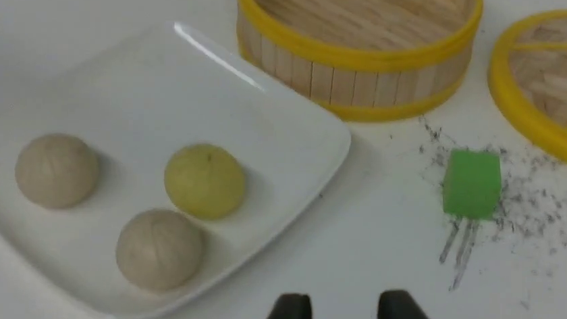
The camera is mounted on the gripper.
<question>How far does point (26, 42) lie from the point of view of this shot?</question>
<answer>588 mm</answer>
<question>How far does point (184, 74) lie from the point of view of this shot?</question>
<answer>549 mm</answer>
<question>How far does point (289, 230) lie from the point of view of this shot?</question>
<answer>437 mm</answer>
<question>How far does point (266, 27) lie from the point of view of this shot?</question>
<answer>508 mm</answer>
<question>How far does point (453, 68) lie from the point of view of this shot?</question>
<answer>519 mm</answer>
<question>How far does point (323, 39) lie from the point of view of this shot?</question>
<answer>552 mm</answer>
